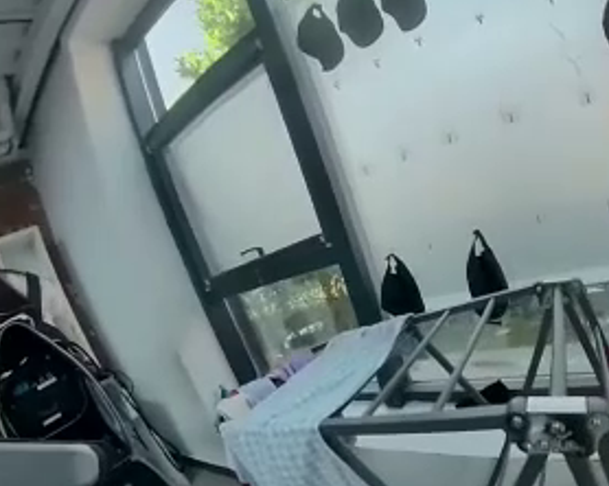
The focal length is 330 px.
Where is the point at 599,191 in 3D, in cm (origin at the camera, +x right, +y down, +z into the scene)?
(79.7, -20.7, 74.8)

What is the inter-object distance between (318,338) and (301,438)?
3.384 ft

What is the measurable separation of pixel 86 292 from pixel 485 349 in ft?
7.848

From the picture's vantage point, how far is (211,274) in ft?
5.626

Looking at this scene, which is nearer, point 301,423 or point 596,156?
point 301,423

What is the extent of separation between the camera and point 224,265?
5.463 feet

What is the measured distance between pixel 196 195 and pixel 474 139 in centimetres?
125.5

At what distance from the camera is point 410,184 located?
3.579 feet

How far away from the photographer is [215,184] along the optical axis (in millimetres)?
1581

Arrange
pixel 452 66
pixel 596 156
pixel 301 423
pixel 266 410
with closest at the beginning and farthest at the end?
1. pixel 301 423
2. pixel 266 410
3. pixel 596 156
4. pixel 452 66

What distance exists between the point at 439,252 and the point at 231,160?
3.107 ft

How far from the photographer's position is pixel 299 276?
4.640 ft

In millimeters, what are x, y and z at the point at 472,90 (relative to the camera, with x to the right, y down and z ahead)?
(468, -477, 927)

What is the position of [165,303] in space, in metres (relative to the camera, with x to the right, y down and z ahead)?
(-0.694, 0.268, 1.607)

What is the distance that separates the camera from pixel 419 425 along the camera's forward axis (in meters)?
0.294

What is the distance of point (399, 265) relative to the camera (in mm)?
1146

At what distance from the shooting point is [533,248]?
88.2cm

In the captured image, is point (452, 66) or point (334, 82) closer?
point (452, 66)

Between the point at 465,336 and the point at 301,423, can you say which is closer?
the point at 301,423

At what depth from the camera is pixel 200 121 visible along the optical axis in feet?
5.139

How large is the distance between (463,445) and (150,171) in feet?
6.123

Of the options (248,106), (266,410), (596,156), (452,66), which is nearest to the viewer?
(266,410)

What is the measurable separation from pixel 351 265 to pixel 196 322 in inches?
37.26
